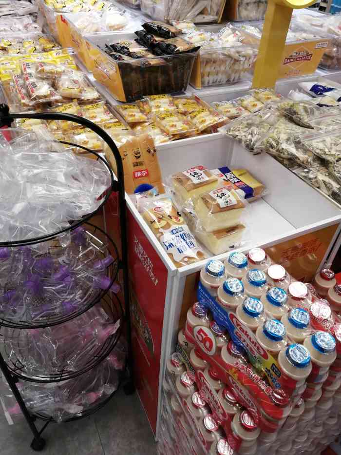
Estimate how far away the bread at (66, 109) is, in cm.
101.6
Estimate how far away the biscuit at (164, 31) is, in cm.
111.5
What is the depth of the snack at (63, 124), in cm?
101.6
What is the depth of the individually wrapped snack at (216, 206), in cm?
81.9
